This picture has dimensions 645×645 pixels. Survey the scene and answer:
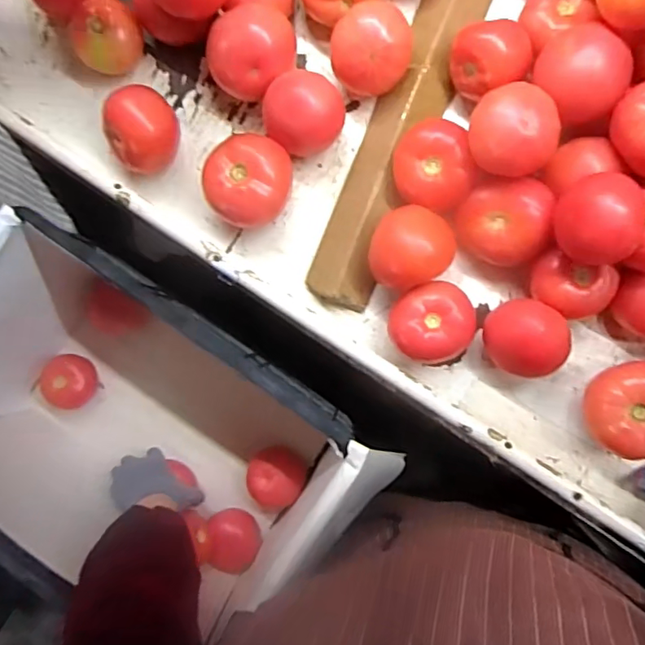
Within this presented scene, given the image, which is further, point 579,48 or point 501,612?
point 579,48

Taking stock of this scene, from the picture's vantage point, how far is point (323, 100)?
520mm

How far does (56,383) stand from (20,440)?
92 millimetres

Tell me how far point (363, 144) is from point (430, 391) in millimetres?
273

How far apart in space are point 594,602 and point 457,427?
0.272 metres

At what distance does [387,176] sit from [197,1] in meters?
0.244

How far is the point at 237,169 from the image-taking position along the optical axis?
1.716ft

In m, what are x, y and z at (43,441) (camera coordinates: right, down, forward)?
(-0.408, 0.174, 0.776)

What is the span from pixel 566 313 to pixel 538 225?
0.298ft

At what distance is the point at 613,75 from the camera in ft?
1.489

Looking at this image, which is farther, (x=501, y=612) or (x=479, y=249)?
(x=479, y=249)

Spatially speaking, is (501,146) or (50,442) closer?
(501,146)

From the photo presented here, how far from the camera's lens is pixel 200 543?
2.320 feet

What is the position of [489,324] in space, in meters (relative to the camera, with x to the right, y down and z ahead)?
(0.163, 0.002, 0.518)

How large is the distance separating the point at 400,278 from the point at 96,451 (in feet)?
1.880

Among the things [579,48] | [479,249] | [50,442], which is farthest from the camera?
[50,442]

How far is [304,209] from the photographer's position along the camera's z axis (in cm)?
58.2

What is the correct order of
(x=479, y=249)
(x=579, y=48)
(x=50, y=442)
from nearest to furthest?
(x=579, y=48) < (x=479, y=249) < (x=50, y=442)

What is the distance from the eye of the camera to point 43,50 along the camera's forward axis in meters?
0.603

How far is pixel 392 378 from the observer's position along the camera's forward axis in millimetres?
558

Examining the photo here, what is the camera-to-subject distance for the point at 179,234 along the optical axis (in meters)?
0.566

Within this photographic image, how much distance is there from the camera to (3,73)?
60.4 centimetres

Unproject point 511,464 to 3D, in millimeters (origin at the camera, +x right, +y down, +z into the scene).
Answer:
(194, 146, 544)
